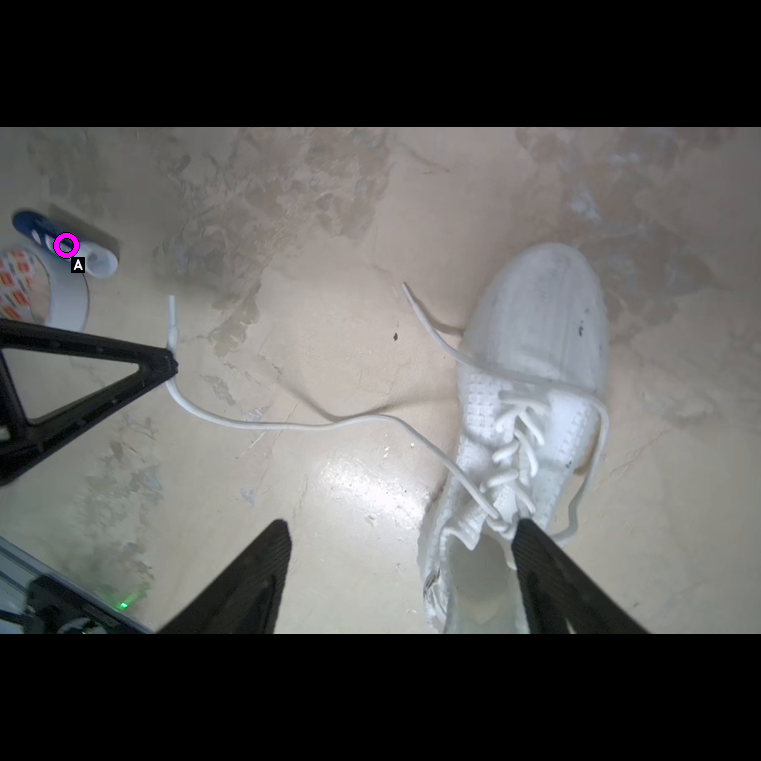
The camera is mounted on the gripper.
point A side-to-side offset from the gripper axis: left 0.29 m
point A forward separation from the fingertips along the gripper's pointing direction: 0.22 m
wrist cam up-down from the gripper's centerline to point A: up 0.07 m
